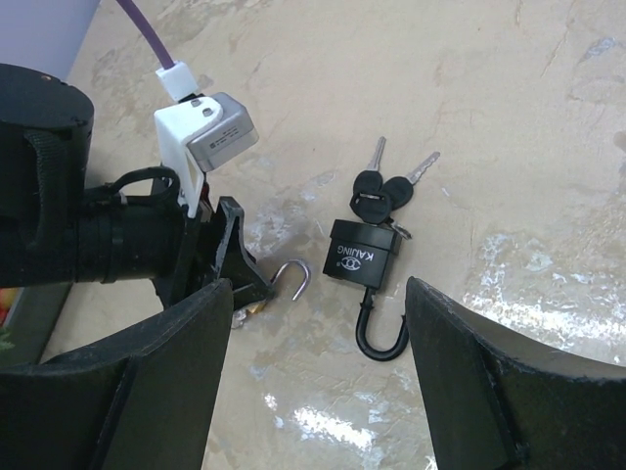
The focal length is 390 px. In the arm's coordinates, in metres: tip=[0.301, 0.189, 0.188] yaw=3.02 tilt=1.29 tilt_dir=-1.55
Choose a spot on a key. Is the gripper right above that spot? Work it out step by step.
Key: pixel (398, 186)
Where the gripper would land: (420, 340)
Error right in the picture: about -0.002 m
Error up in the picture: about 0.127 m
Picture right, in the arm's axes = (cos(yaw), sin(yaw)) = (cos(3.02), sin(3.02)) = (-0.993, 0.121)
Picture up, in the arm's axes = (-sin(yaw), cos(yaw)) = (-0.121, -0.993)
Move = error right * picture right + error up * picture up = -0.002 * (-0.993, 0.121) + 0.127 * (-0.121, -0.993) = (-0.013, -0.126) m
Target = tip + move = (0.301, 0.189) + (-0.013, -0.126) = (0.288, 0.063) m
Distance to move = sqrt((-0.013)^2 + (-0.126)^2) = 0.127 m
Lined up (within 0.02 m)? 0.127 >= 0.02, so no
